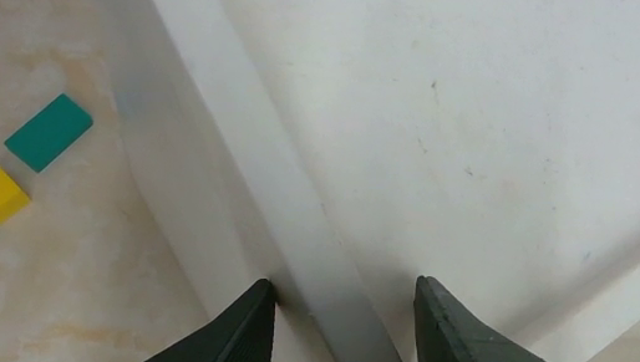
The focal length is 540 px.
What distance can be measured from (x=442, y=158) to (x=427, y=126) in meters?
0.011

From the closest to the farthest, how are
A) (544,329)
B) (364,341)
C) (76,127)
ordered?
(364,341) → (544,329) → (76,127)

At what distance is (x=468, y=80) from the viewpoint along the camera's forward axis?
174mm

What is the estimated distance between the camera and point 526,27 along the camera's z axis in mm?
185

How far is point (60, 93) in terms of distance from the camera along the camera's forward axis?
1.251ft

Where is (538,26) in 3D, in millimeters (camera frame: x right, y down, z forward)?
(76, -53, 187)

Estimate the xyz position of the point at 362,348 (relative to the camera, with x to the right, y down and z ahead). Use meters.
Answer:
(0.011, 0.041, 0.128)

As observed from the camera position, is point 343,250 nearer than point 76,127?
Yes

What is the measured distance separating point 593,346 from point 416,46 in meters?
0.106

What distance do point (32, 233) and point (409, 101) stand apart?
0.286 meters

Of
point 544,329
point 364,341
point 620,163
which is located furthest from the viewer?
point 620,163

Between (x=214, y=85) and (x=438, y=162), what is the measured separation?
7.2 centimetres

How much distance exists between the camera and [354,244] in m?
0.152

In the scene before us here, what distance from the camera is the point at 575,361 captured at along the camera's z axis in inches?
5.86

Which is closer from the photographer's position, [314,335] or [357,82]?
[314,335]

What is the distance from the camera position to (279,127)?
0.131 meters

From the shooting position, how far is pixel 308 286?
12.7 cm

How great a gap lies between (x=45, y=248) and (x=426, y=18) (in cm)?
28.9

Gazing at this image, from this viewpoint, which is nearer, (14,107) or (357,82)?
(357,82)

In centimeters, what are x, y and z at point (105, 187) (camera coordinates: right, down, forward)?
(-14.5, 0.5, 37.0)

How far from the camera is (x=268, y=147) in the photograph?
13.0 cm

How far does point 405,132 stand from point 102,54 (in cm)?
30.4

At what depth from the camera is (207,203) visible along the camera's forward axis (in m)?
0.184
